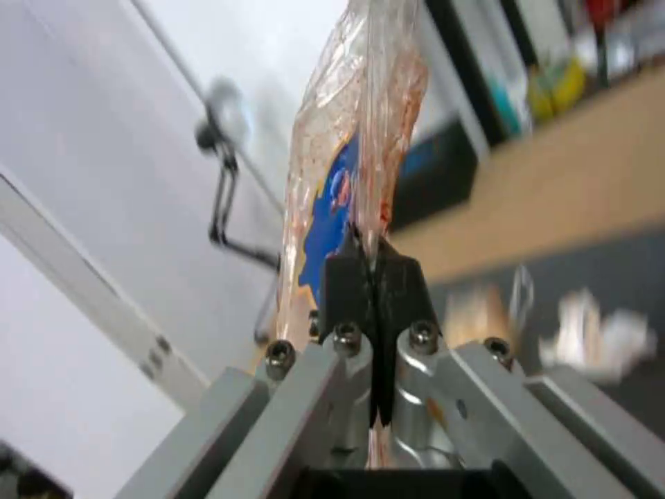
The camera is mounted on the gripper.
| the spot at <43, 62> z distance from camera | 91.2 cm |
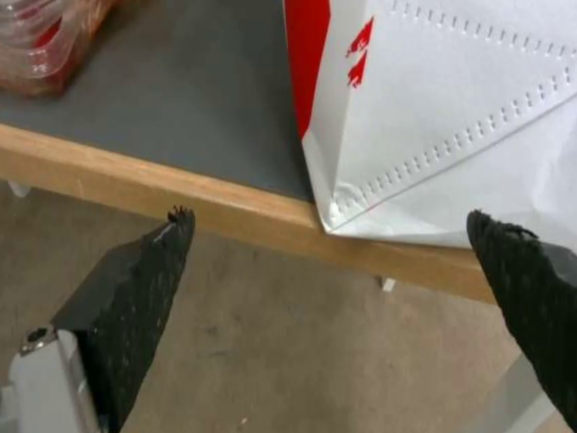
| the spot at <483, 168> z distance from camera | 15.8 cm |
